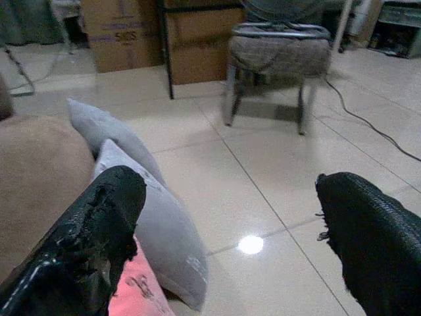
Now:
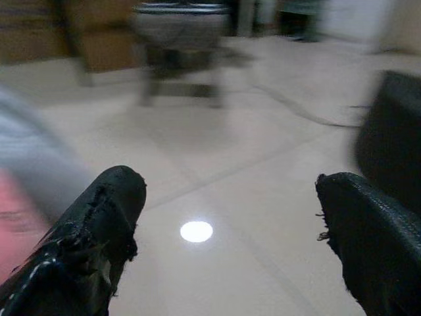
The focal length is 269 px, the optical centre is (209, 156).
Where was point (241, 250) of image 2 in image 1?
out of view
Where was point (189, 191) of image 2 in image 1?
[273, 234]
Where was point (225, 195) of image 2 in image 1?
[313, 245]
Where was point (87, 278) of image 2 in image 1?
on the gripper
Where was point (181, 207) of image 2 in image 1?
[266, 251]
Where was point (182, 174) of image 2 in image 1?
[266, 211]
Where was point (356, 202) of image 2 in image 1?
on the gripper
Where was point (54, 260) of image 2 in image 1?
on the gripper
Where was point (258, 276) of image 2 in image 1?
out of view
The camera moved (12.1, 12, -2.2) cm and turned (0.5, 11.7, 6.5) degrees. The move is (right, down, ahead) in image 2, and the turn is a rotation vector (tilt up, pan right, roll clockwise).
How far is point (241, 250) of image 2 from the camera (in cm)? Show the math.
Match in image 1: out of view, so can't triangulate
Depth by eye ~ 73.1 cm
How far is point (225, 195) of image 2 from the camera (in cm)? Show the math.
Match in image 1: (313, 245)
Lens distortion: small
Without the rotation = (313, 245) rotated by (-0.5, -11.7, -6.5) degrees = (263, 234)
Parallax in y = 234 - 195 = 39 px
Pixels from centre = 234 - 156 = 78 px
Depth = (focal length * move down - pixels from centre * move ahead) / parallax = (269 * 12 - 78 * (-2.2)) / 39 = (3228 - (-171.6)) / 39 = 3399.6 / 39 = 87.2 cm
